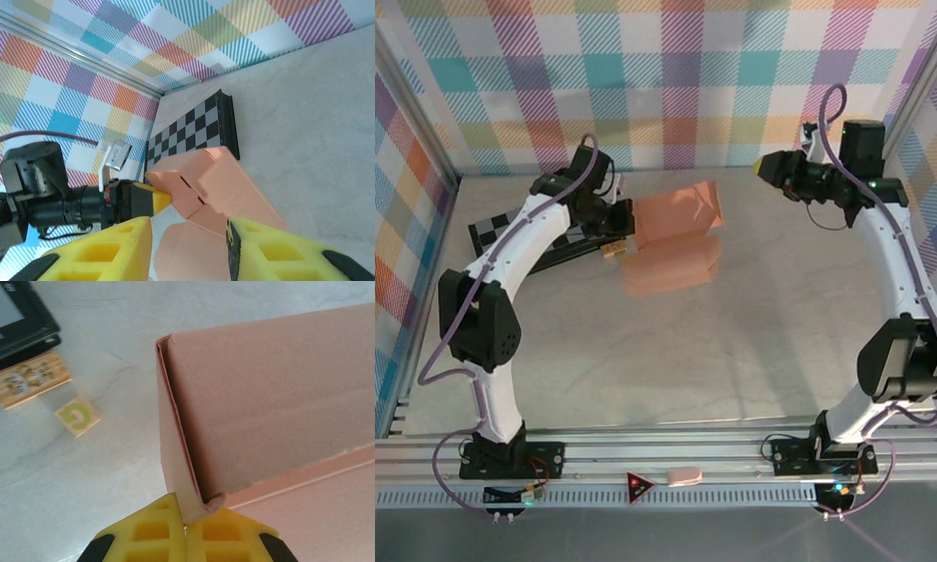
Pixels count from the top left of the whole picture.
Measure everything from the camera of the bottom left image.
What's the tiny tan block near x=77, y=415's width? (Unit: mm) Answer in JSON.

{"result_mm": 30}

